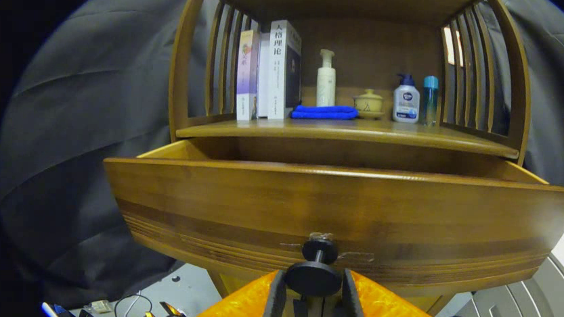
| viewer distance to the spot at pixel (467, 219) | 12 cm |
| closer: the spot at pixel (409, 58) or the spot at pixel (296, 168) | the spot at pixel (296, 168) |
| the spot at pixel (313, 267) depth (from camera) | 12 cm |
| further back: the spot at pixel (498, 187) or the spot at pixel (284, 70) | the spot at pixel (284, 70) |
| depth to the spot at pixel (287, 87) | 46 cm |
